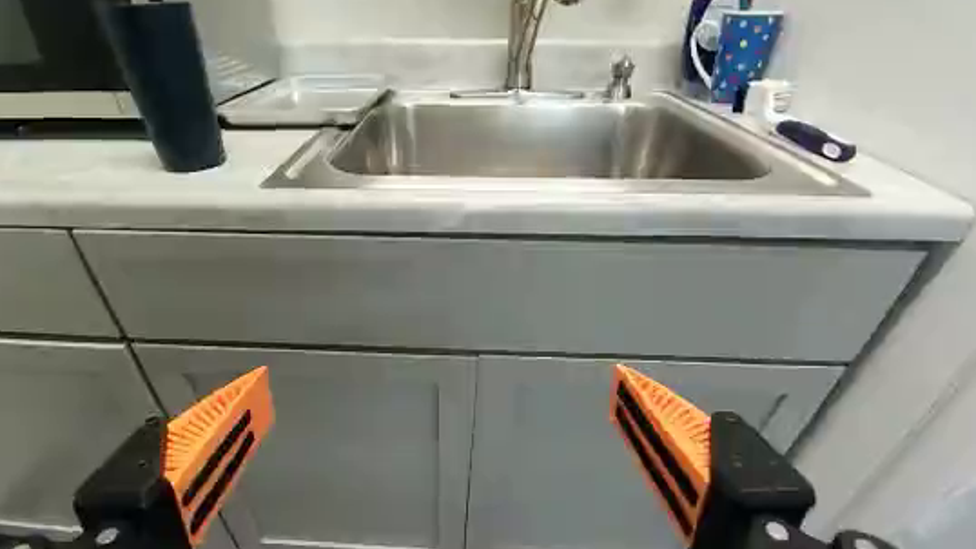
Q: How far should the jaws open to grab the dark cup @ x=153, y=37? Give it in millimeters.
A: roughly 78 mm
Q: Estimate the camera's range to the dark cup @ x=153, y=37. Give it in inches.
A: roughly 16.9 in
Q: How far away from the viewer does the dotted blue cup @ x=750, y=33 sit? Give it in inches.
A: roughly 28.0 in
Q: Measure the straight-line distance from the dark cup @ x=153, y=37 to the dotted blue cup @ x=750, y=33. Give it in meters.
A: roughly 0.867 m
